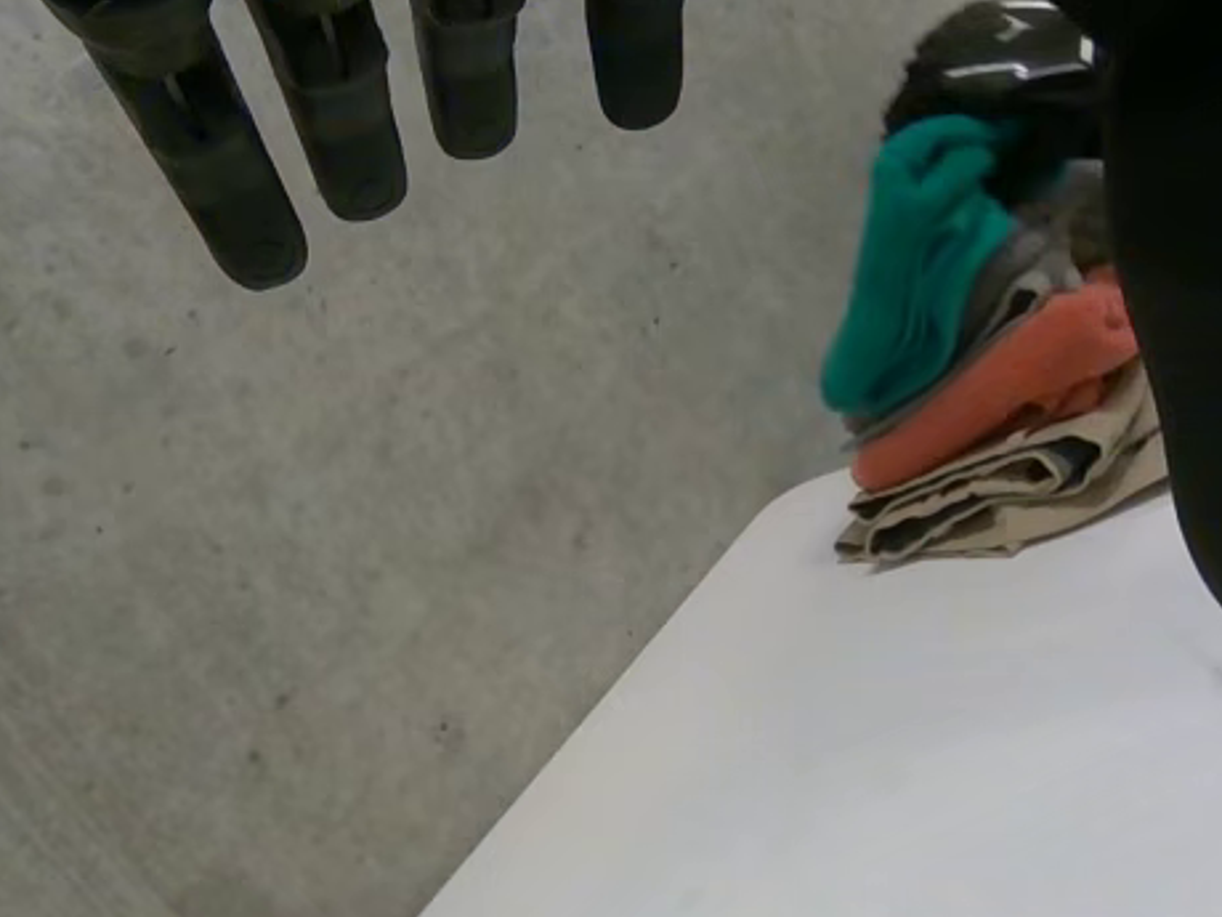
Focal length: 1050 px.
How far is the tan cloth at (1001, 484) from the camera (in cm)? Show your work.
True size ≈ 6.1 cm
Endpoints: (985, 450), (1029, 541)
Apparent size = √((1029 - 985)² + (541 - 450)²) = 101 px
Distance from the camera = focal length · true size / apparent size = 1050 · 6.1 / 101 = 63.4 cm
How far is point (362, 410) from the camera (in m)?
0.764
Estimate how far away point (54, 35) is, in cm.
67.5
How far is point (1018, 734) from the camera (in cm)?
47.6
